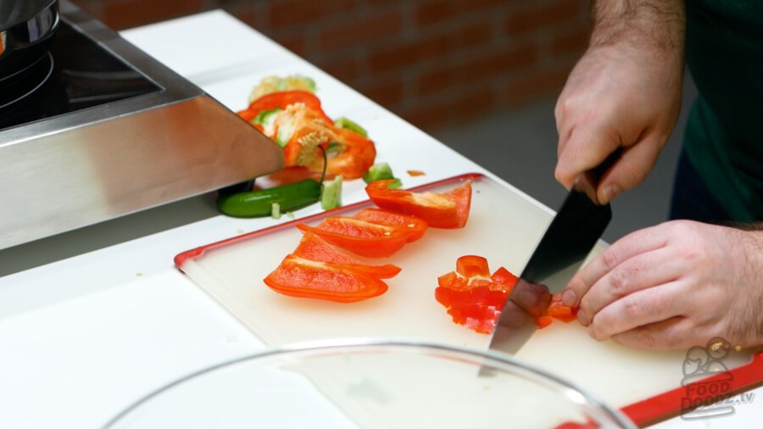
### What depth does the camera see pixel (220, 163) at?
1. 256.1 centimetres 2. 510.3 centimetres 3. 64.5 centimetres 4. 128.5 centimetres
4. 128.5 centimetres

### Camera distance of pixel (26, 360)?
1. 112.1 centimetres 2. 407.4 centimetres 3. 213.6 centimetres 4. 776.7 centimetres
1. 112.1 centimetres

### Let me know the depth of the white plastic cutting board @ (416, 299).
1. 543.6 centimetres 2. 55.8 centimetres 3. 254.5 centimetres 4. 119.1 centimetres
4. 119.1 centimetres

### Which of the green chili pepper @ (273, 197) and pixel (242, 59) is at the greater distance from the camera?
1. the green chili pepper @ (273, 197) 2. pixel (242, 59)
2. pixel (242, 59)

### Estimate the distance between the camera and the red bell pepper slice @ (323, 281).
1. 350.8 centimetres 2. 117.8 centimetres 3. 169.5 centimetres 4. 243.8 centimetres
2. 117.8 centimetres

